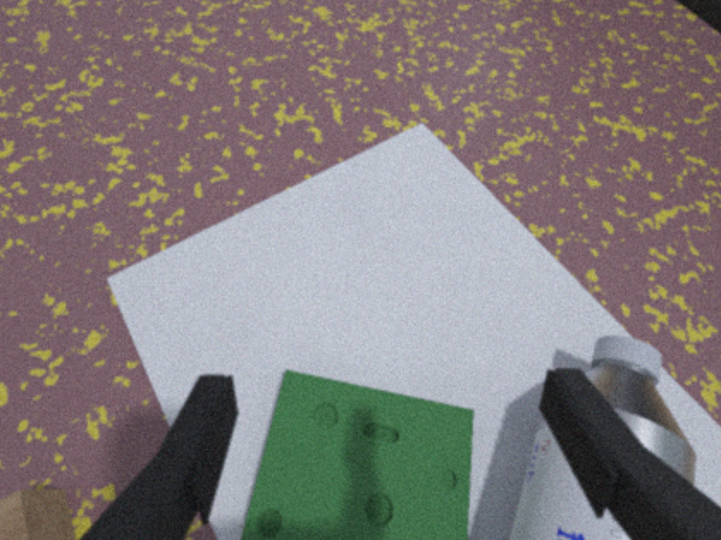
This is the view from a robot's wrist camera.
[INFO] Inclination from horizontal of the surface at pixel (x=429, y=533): 0 degrees
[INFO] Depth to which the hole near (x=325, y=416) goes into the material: 0.004 m
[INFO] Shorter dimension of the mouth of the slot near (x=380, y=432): 0.007 m
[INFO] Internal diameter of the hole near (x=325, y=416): 0.013 m
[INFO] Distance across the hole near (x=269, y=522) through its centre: 0.012 m
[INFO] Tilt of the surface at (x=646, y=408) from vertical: 57 degrees
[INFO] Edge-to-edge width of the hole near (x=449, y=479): 0.008 m
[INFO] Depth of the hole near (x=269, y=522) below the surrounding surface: 0.005 m
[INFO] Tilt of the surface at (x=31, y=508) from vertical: 0 degrees
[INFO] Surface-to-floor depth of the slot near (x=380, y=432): 0.004 m
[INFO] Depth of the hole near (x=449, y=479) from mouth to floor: 0.003 m
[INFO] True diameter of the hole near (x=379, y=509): 0.014 m
